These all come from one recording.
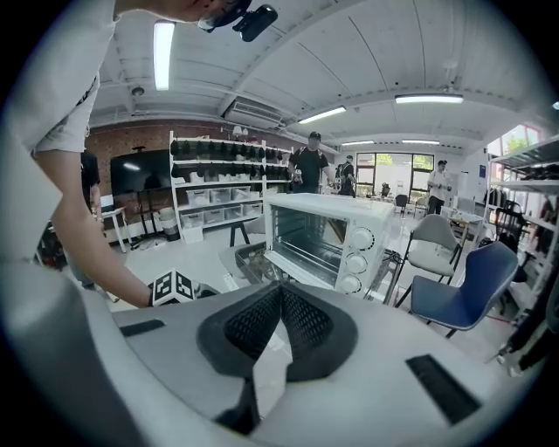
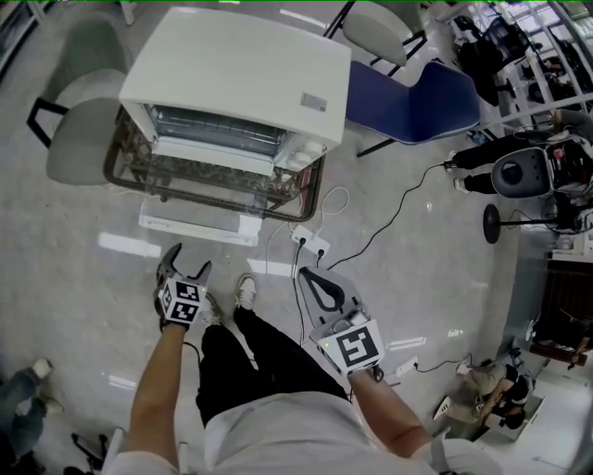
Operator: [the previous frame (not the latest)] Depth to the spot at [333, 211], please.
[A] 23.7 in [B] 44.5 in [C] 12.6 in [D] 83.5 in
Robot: C
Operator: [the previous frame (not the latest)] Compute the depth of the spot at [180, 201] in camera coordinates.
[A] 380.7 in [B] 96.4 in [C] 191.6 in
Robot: B
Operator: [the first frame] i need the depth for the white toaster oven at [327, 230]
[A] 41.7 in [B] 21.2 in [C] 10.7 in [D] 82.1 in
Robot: B
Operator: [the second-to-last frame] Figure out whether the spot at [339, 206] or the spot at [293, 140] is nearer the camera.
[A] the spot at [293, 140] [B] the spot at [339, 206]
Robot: B
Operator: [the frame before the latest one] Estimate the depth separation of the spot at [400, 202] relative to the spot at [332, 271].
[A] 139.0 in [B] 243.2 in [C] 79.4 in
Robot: A
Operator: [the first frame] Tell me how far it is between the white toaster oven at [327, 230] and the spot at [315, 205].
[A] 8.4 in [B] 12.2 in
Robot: A
